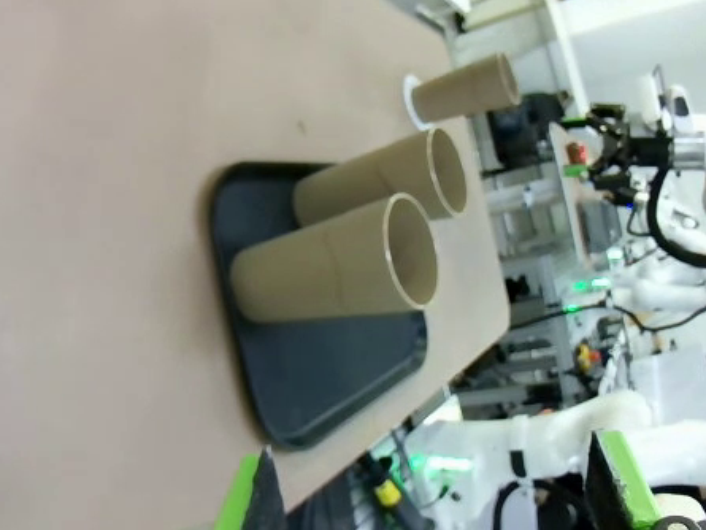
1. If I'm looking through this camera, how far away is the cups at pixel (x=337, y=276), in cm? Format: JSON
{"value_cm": 40.9}
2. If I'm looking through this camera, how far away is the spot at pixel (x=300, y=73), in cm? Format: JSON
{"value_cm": 63.1}
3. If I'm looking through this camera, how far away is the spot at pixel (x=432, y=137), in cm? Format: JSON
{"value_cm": 51.6}
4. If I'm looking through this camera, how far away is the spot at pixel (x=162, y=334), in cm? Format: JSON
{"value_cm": 41.0}
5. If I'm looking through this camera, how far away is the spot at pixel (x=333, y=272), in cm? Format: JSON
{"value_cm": 40.9}
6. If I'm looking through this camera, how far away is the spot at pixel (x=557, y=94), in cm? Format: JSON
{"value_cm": 411.3}
